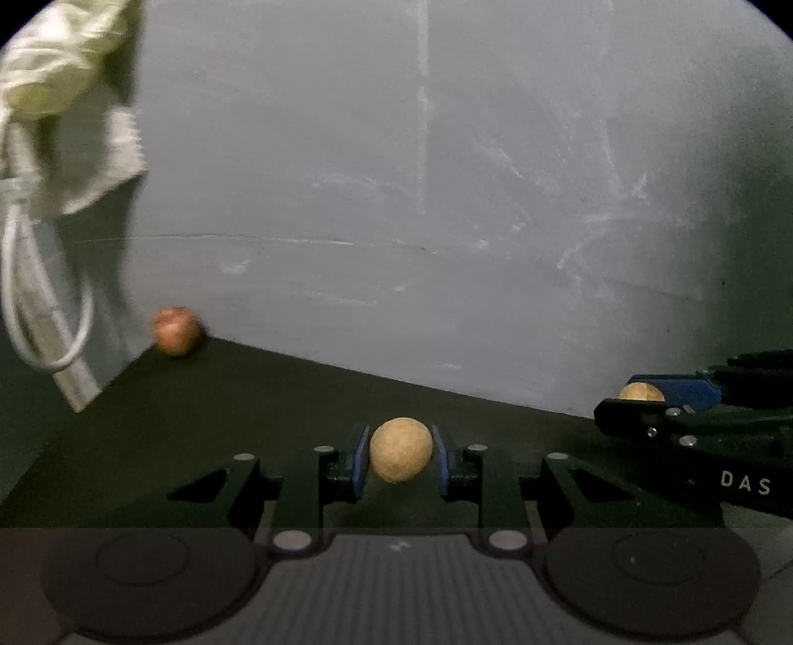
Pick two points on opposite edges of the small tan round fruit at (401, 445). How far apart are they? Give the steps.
Real size ≈ 2.7 cm
Opposite edges: (401, 417), (401, 481)
Size in pixels = 481 − 417 = 64 px
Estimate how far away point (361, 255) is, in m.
0.306
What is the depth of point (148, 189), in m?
0.326
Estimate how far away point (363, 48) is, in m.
0.202
